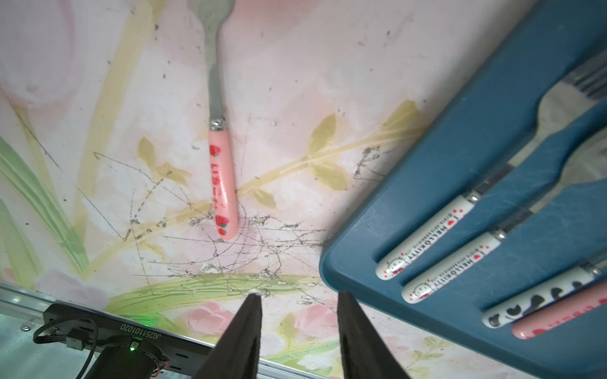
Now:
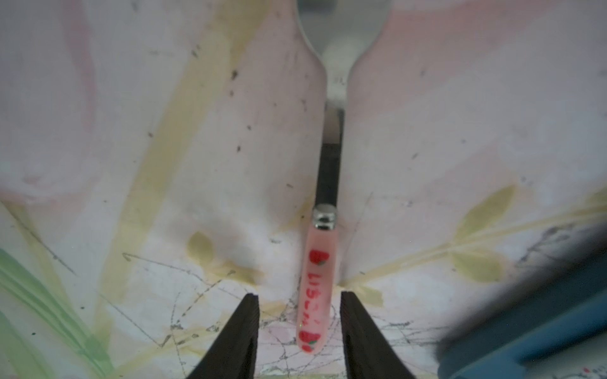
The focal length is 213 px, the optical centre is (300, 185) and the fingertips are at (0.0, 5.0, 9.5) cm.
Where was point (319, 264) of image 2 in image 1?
[215, 156]
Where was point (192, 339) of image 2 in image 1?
[147, 233]
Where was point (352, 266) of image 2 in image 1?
[249, 172]
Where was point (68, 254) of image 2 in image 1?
[55, 150]
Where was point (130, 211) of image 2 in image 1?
[98, 117]
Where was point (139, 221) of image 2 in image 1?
[104, 126]
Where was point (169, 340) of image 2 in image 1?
[130, 234]
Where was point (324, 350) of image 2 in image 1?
[243, 248]
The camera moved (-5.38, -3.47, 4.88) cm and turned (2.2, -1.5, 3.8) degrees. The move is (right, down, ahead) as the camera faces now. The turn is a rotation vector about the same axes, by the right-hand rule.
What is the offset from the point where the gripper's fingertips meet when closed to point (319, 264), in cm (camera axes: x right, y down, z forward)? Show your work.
Match in image 1: (215, 156)
Lens distortion: small
Corrected for the turn = (215, 156) rotated by (-2.2, 1.5, -3.8) degrees = (220, 170)
Shift in x = 220 - 319 = -99 px
Pixels from centre = 220 - 300 = -80 px
Depth = (focal length * move right - pixels from centre * move ahead) / shift = (213 * (-5.38) - (-80) * 4.88) / (-99) = (-1145.94 - (-390.4)) / (-99) = -755.54 / (-99) = 7.6 cm
Right of the camera = (x - centre x) * depth / focal length = (319 - 300) * 7.6 / 213 = 0.7 cm
Down from the camera = (y - centre y) * depth / focal length = (264 - 185) * 7.6 / 213 = 2.8 cm
From the fingertips = (right, down, depth) - fingertips = (0.7, 2.8, 7.6) - (0.0, 5.0, 9.5) = (0.7, -2.2, -1.9) cm
If I closed now, would that point be between the fingertips? no
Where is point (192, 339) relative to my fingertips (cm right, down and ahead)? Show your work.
Match in image 1: (147, 233)
Lens distortion: small
Corrected for the turn = (147, 233) rotated by (-2.2, 1.5, -3.8) degrees = (158, 251)
Shift in y = 251 - 339 = -88 px
Pixels from centre = 251 - 185 = 66 px
Depth = (focal length * move down - pixels from centre * move ahead) / shift = (213 * (-3.47) - 66 * 4.88) / (-88) = (-739.11 - 322.08) / (-88) = -1061.19 / (-88) = 12.1 cm
Right of the camera ~ -6.2 cm
Down from the camera ~ 8.2 cm
From the fingertips = (right, down, depth) - fingertips = (-6.2, 8.2, 12.1) - (0.0, 5.0, 9.5) = (-6.2, 3.2, 2.6) cm
If I closed now, would that point be between the fingertips? no
